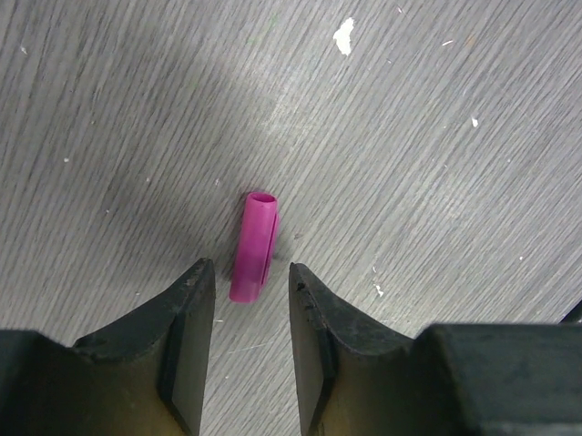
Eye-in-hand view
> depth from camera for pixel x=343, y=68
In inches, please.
5.2 in
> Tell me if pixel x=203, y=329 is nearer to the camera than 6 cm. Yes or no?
no
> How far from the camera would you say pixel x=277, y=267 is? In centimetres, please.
15.9 cm
